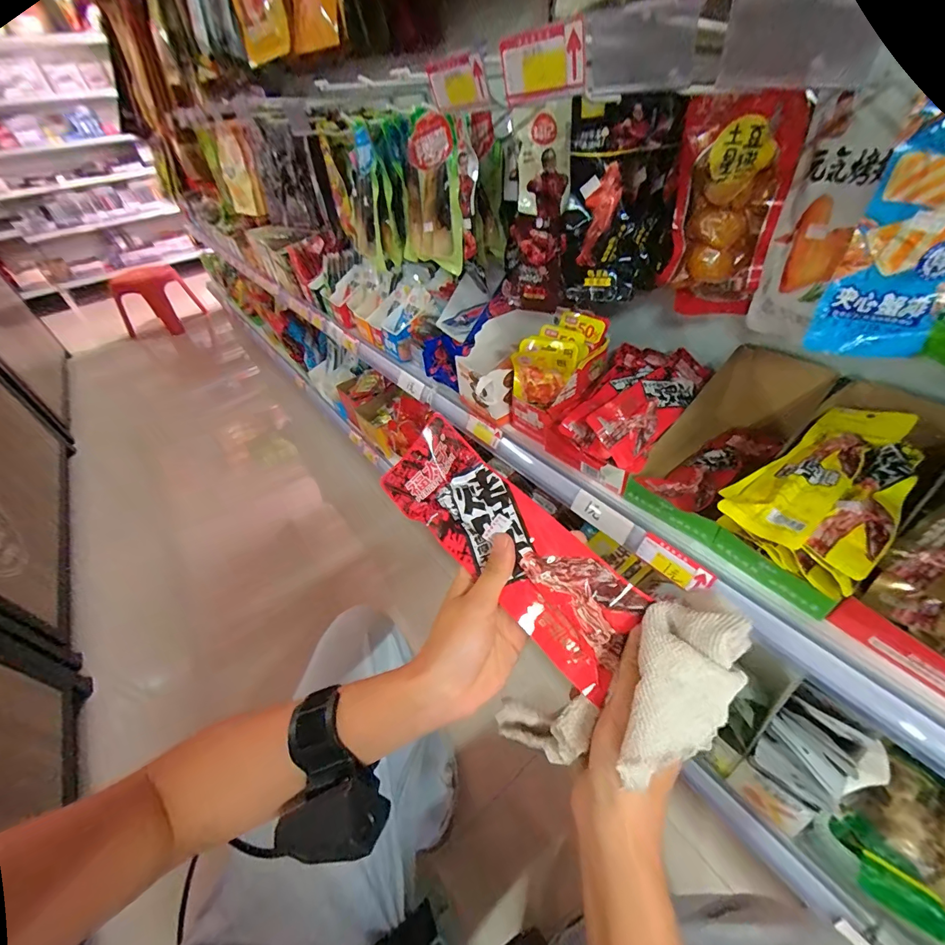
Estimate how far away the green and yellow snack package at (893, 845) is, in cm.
46.3
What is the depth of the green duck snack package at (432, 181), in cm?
64.4
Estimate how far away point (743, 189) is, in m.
0.442
